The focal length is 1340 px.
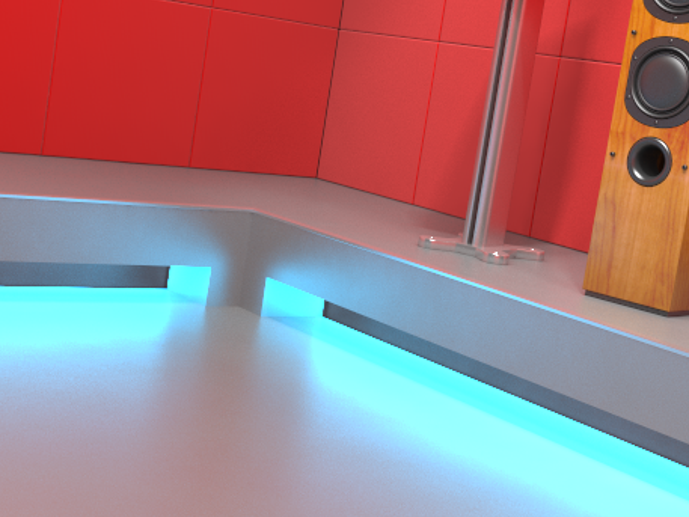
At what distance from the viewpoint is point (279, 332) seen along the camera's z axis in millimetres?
3166

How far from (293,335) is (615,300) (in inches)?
31.3

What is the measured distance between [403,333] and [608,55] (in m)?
0.94

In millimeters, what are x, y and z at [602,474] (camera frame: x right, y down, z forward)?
(459, 383, 2407)

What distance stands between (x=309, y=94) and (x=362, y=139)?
252 millimetres

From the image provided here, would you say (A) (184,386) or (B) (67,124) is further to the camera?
(B) (67,124)

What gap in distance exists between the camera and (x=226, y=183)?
12.7 ft

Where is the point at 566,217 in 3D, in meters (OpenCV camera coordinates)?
(0.59, -0.11, 3.59)

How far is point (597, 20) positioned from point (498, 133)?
62cm

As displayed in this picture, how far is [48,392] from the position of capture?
2.37 m

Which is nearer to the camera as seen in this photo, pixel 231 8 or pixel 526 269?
pixel 526 269

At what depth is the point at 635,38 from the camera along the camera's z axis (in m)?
2.70

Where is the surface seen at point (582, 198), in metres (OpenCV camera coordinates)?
(0.63, -0.16, 3.54)

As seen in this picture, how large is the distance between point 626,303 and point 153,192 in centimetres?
128

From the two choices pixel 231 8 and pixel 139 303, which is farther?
pixel 231 8

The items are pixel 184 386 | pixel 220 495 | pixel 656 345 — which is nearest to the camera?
pixel 220 495

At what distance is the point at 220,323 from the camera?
3163 millimetres

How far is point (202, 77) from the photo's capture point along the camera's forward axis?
4111 millimetres

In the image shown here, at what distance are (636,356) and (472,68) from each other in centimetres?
166

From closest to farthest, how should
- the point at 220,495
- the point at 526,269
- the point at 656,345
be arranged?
the point at 220,495 < the point at 656,345 < the point at 526,269

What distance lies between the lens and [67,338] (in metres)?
2.78

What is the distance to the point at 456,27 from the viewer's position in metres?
3.94

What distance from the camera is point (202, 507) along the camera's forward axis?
1.92 meters
